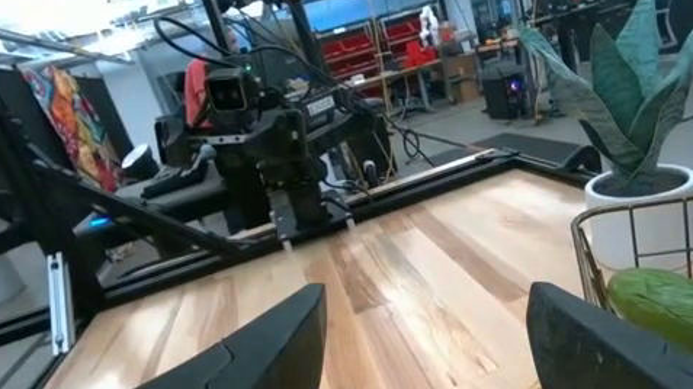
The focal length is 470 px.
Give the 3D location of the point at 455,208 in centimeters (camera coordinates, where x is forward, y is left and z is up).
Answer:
(69.3, -16.3, -2.1)

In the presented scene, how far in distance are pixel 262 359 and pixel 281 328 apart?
0.037ft

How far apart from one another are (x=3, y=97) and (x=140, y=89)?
3.655 m

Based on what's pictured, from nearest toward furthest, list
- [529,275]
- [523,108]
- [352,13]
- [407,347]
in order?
[407,347] < [529,275] < [523,108] < [352,13]

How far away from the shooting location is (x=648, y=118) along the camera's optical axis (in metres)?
0.405

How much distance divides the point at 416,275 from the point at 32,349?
0.509 metres

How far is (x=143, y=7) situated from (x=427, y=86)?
8.396 feet

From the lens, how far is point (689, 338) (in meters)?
0.208

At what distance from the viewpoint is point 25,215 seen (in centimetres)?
64.2

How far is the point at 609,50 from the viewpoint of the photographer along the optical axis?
409 mm

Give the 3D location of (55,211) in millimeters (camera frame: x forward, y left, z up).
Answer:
(656, 387, -23)

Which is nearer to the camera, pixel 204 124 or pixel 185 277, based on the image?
pixel 204 124

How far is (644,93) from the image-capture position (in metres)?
0.406

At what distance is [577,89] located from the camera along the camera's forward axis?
41.5cm

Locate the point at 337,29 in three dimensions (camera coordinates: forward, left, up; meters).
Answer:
(4.542, 0.071, 1.544)

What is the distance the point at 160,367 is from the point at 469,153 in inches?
25.24

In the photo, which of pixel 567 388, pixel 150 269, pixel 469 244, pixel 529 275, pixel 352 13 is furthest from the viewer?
pixel 352 13

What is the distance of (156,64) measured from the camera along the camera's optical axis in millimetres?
4047

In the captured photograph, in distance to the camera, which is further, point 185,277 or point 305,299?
point 185,277

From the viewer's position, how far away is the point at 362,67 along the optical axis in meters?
4.636

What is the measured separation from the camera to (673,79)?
0.385m

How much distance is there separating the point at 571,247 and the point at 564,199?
142mm

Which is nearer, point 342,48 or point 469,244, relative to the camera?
point 469,244
